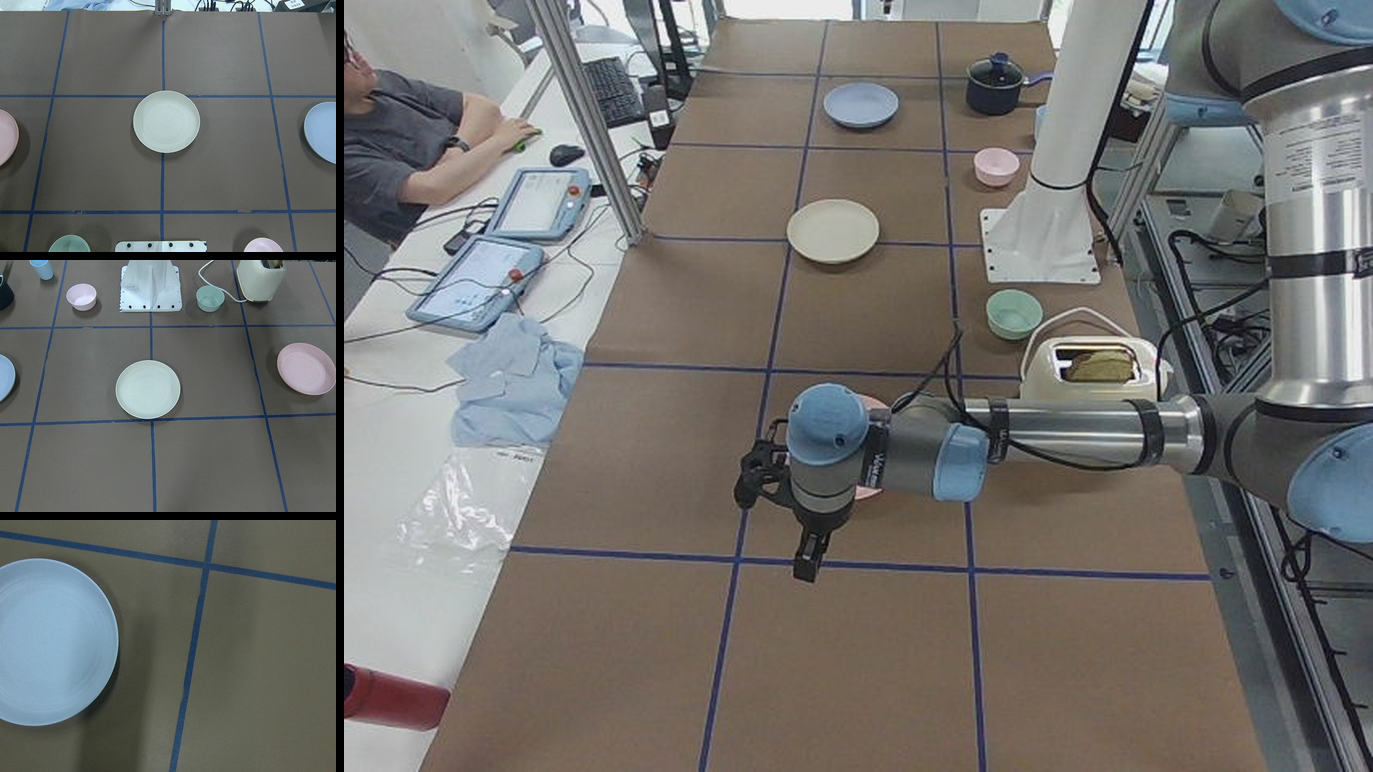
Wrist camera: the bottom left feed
From this vantage point, how far off is the blue plate at [52, 641]?
1: 760 mm
2: 355 mm
-> 2: 355 mm
Please verify whether the lens is less than 490 mm from the spot at pixel [327, 682].
1: Yes
2: No
-> 1: Yes
Between the spot at pixel [236, 534] and the spot at pixel [43, 756], what's the distance?
1: 296 mm
2: 435 mm
-> 2: 435 mm
Can you tell how far the spot at pixel [30, 595] is from the camera?
1: 717 mm
2: 353 mm
3: 85 mm
4: 174 mm
-> 2: 353 mm
Need depth of the spot at pixel [198, 562] from the camera.
1: 506 mm
2: 361 mm
-> 2: 361 mm
depth of the spot at pixel [43, 756]
1: 91 mm
2: 179 mm
3: 698 mm
4: 354 mm
-> 4: 354 mm
I want to know how far the spot at pixel [205, 653] is from the camera.
1: 761 mm
2: 1623 mm
3: 357 mm
4: 3461 mm
-> 3: 357 mm
Is the camera more than 500 mm away from the spot at pixel [47, 655]?
1: No
2: Yes
-> 1: No
